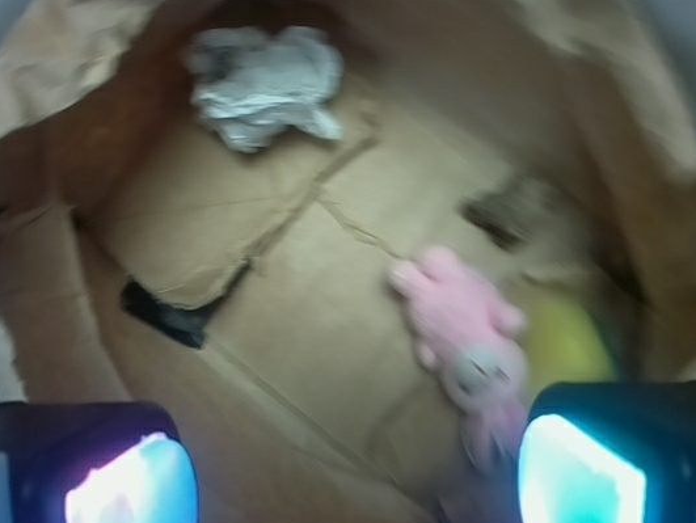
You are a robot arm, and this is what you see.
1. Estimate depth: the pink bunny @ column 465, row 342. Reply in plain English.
Roughly 18 centimeters from the viewpoint.
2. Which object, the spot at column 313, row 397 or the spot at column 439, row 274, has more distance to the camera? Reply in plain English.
The spot at column 313, row 397 is further.
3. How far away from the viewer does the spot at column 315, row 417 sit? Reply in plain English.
About 22 centimeters from the camera.
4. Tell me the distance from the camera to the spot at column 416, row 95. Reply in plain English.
It's about 22 centimeters away.
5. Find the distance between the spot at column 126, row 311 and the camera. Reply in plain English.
Somewhere near 21 centimeters.
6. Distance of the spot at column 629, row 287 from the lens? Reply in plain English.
Close to 21 centimeters.
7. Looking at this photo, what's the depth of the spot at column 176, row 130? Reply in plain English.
That's 22 centimeters.
